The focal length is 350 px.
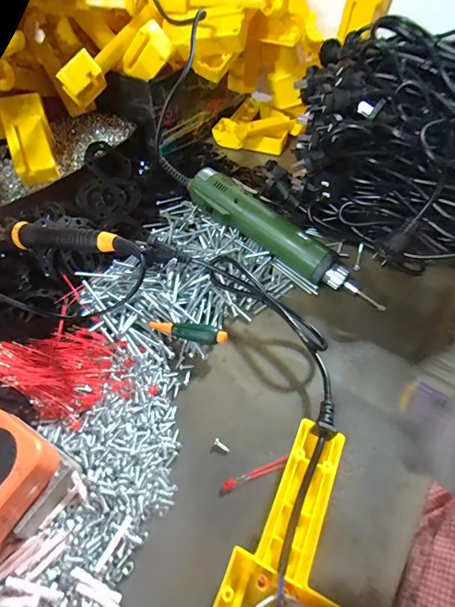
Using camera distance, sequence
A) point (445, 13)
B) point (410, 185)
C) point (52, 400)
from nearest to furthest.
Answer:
1. point (52, 400)
2. point (410, 185)
3. point (445, 13)

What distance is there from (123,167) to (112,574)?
41.6 cm

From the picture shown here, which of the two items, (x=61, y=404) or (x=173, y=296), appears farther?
(x=173, y=296)

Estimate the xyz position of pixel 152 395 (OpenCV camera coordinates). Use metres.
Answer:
(-0.065, 0.079, 0.301)

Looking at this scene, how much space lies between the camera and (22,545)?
0.227m

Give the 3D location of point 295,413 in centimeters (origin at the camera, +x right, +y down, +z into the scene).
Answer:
(5.7, 9.3, 29.3)

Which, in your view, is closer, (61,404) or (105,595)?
(105,595)

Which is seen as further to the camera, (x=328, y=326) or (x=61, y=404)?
(x=328, y=326)

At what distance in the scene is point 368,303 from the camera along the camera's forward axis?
1.199 ft

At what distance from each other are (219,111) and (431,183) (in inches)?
14.34

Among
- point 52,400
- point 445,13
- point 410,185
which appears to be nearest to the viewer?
point 52,400

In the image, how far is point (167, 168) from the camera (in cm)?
40.1

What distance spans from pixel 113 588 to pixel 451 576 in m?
0.227

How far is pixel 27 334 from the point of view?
0.998 ft

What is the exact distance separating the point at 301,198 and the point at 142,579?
15.36 inches

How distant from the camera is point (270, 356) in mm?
333

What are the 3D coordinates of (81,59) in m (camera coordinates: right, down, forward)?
(-0.156, -0.261, 0.371)

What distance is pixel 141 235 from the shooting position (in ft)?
1.340

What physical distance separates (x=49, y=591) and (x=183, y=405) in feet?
0.472

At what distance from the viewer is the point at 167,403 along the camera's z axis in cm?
30.0

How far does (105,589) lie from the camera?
0.220 metres

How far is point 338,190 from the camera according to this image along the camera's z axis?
0.389 meters

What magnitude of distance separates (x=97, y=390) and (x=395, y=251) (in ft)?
1.063
